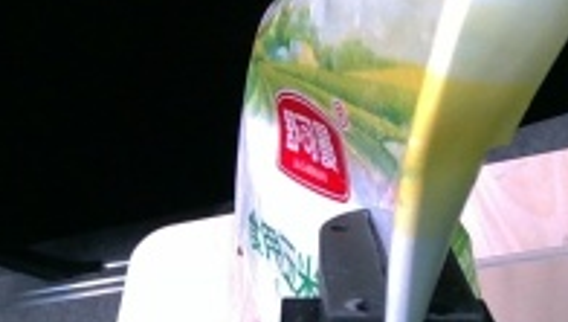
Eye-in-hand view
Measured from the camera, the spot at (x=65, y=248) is 129.9 centimetres away.
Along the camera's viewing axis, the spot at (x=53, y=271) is 130.2 centimetres out.
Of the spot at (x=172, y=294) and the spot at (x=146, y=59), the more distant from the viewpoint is the spot at (x=146, y=59).
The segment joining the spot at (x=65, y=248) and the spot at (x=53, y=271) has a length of 5.5 centimetres.
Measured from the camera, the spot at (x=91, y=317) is 124.2 centimetres away.
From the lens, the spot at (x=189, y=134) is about 102.7 centimetres away.
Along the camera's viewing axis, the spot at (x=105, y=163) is 107.5 centimetres out.
